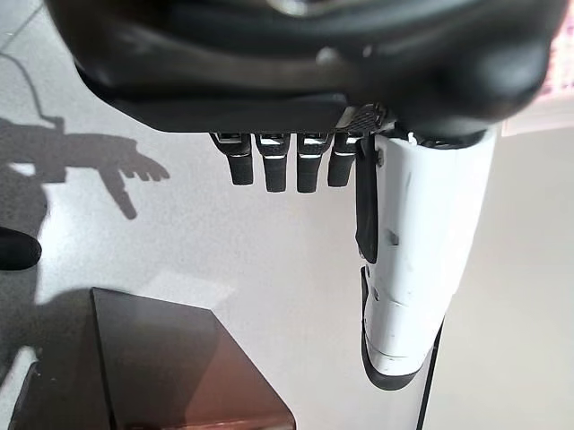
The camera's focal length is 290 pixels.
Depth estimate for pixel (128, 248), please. 59.9 cm.
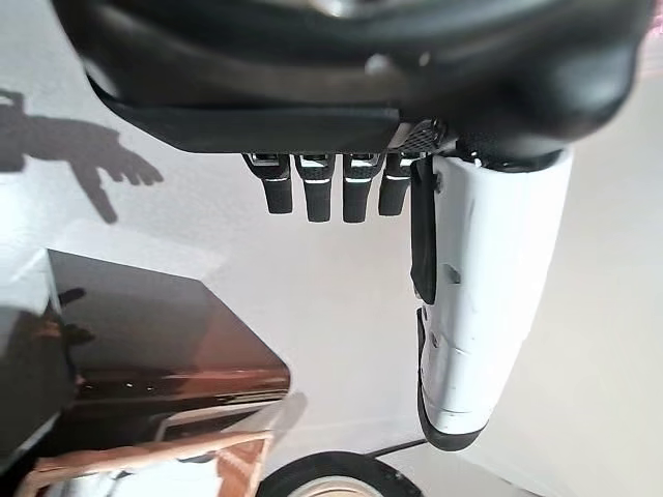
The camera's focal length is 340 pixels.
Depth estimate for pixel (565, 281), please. 130.8 cm.
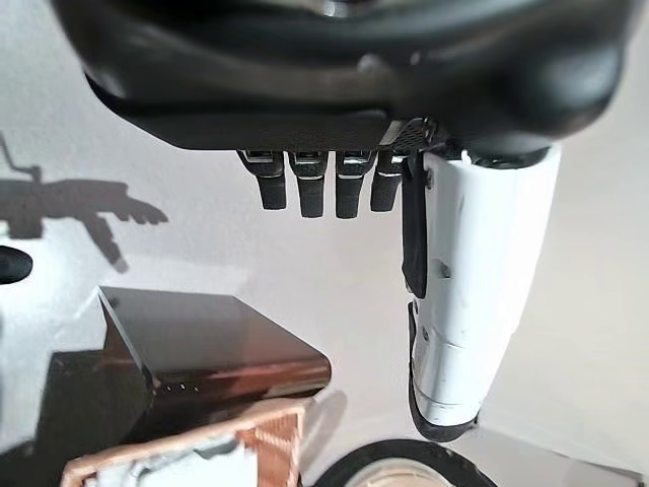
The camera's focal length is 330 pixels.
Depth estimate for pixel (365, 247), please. 111.7 cm.
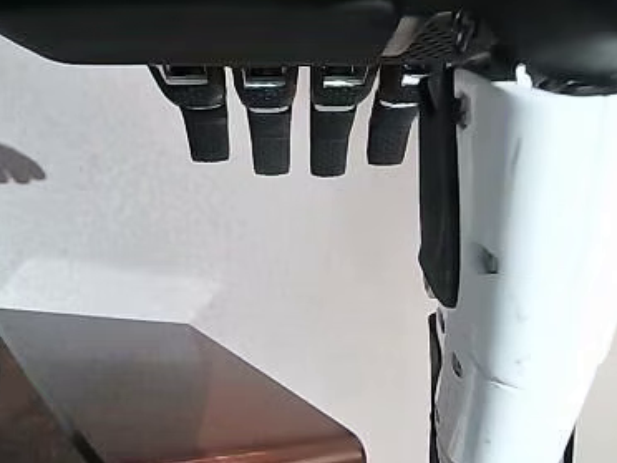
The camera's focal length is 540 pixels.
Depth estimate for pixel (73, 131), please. 67.3 cm.
